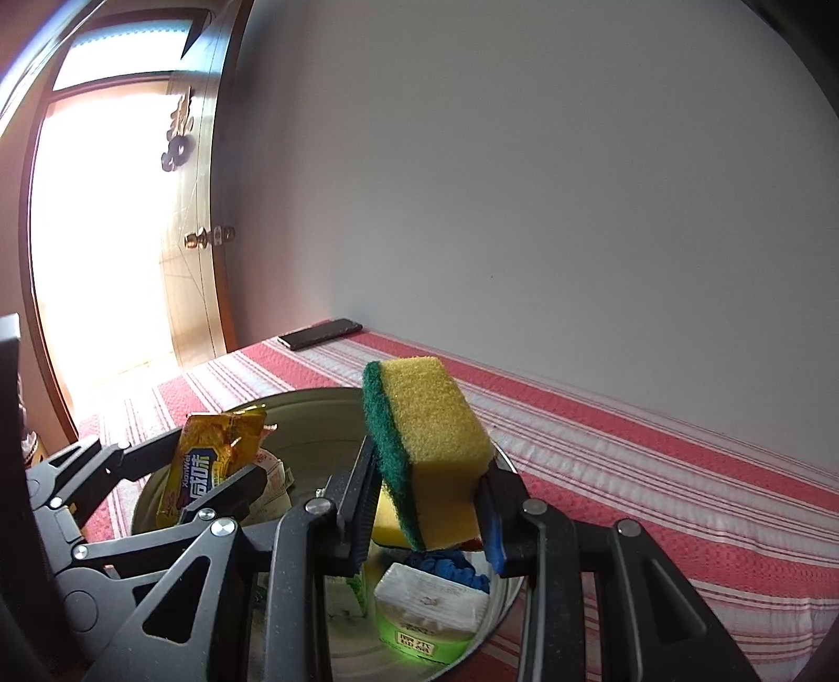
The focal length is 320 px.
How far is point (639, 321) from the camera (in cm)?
33.4
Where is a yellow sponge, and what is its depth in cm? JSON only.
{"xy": [435, 450], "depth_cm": 9.5}
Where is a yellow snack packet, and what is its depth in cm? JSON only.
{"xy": [214, 444], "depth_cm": 14.8}
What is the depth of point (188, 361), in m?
1.11
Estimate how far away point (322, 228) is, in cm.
61.3
